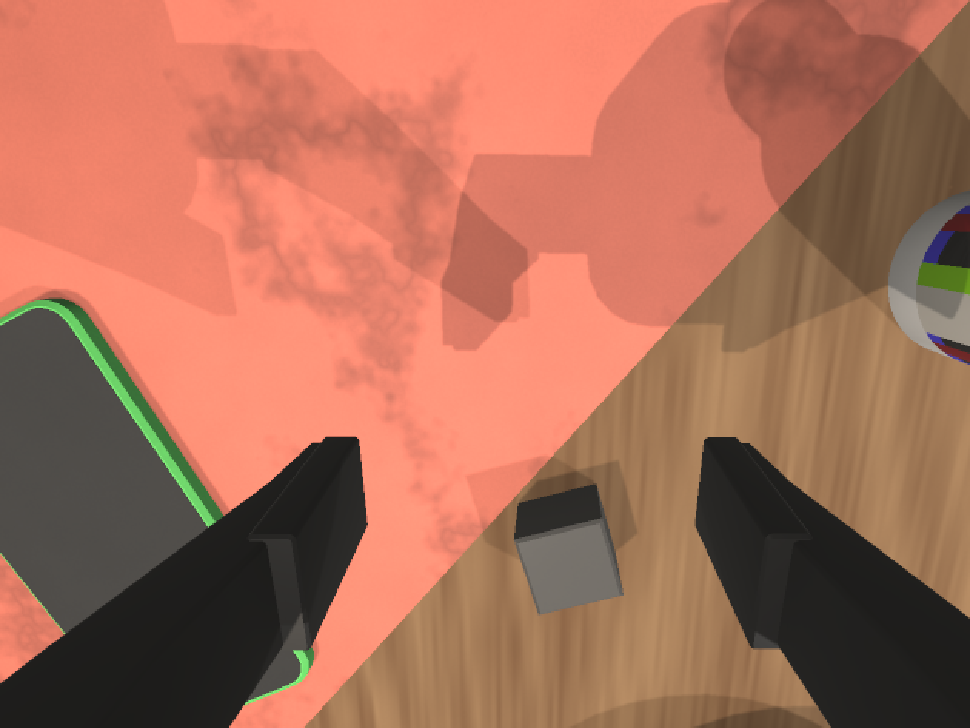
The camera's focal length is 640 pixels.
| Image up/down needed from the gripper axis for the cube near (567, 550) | down |
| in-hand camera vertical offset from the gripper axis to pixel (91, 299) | 2.4 cm up |
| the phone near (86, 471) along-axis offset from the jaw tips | 6.1 cm |
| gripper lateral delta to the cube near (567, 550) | 1.0 cm to the right |
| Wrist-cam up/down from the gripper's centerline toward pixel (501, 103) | up |
